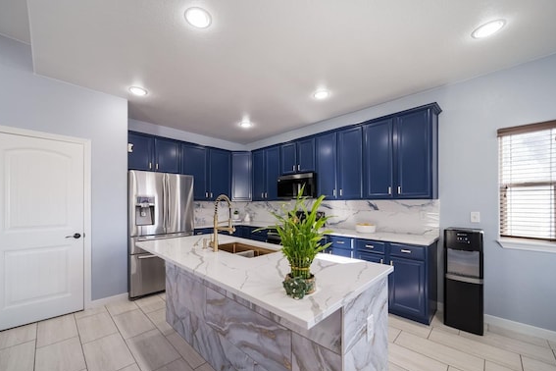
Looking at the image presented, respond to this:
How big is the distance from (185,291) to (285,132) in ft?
11.5

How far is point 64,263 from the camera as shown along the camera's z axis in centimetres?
257

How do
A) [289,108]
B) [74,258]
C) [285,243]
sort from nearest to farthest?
[285,243] < [74,258] < [289,108]

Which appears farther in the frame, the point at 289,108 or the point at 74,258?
the point at 289,108

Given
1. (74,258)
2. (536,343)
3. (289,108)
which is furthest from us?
(289,108)

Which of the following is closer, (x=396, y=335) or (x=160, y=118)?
(x=396, y=335)

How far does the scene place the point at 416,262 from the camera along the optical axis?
2.59 meters

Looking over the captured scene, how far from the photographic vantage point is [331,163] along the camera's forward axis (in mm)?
3711

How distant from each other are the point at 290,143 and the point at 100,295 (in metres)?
3.60

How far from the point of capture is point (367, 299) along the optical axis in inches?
52.9

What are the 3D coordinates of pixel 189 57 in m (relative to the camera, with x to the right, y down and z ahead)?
(-0.83, -1.19, 2.19)

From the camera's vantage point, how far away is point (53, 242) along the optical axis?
98.9 inches

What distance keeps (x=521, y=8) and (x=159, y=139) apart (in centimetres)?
425

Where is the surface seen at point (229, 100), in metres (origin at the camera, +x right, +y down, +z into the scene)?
(-0.66, -1.13, 3.16)

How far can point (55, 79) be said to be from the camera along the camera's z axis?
2.56 meters

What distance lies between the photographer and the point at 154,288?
10.5 feet

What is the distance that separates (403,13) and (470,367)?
2.76 metres

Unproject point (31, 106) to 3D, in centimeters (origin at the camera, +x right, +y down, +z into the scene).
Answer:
(-268, -85, 244)

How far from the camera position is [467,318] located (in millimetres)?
2403

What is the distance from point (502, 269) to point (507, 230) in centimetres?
42

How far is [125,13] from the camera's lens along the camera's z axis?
166cm

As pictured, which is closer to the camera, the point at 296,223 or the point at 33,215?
the point at 296,223

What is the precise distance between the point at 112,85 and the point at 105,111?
0.40 meters
